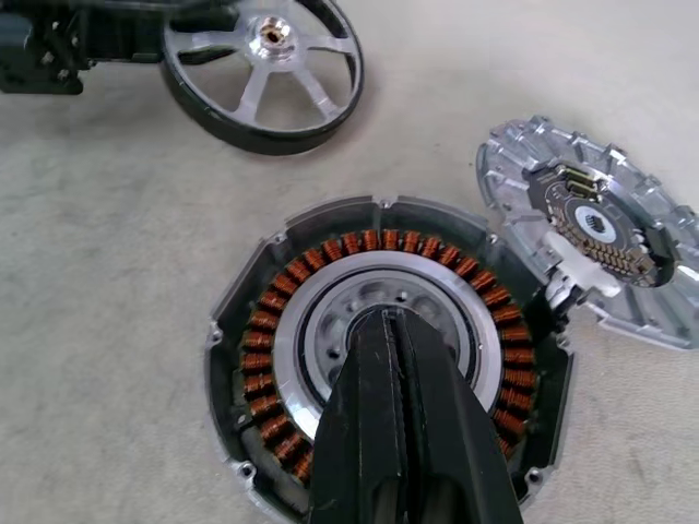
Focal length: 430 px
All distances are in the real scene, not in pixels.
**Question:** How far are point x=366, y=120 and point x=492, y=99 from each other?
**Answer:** 0.063 meters

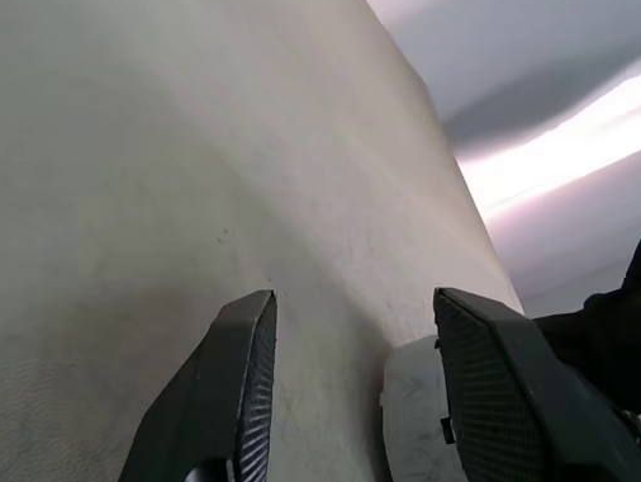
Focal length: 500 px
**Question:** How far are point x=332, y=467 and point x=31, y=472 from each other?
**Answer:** 0.090 meters

